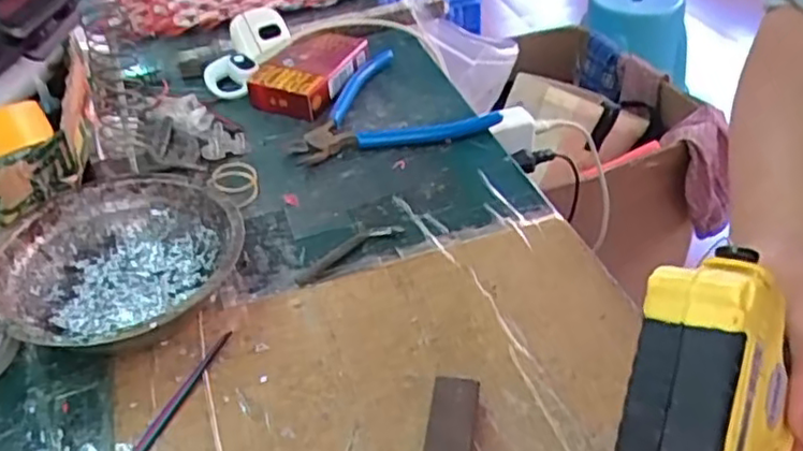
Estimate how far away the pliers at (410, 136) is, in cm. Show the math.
Edges: (293, 152), (503, 115)
Actual size parallel to the image plane ≈ 15.7 cm
Size in the image = √((503 - 293)² + (152 - 115)²) = 213 px
Focal length ≈ 700 px
Depth = focal length × actual size / size in the image = 700 × 15.7 / 213 = 51.6 cm
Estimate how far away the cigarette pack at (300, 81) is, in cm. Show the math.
Edges: (251, 102), (365, 39)
Actual size parallel to the image plane ≈ 10.1 cm
Size in the image = √((365 - 251)² + (102 - 39)²) = 130 px
Depth = focal length × actual size / size in the image = 700 × 10.1 / 130 = 54.4 cm
